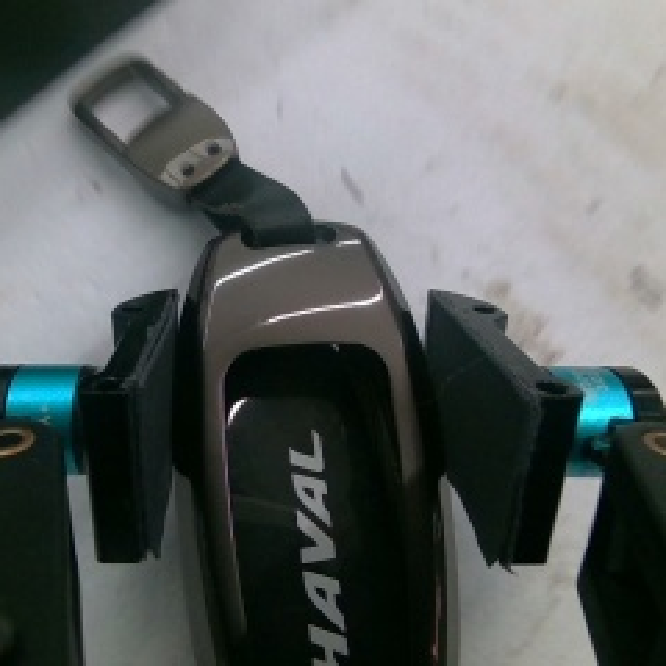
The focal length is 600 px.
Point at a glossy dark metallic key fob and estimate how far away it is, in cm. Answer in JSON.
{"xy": [312, 520], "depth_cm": 8.8}
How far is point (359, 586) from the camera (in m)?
0.086
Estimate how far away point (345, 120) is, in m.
0.141
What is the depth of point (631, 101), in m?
0.144
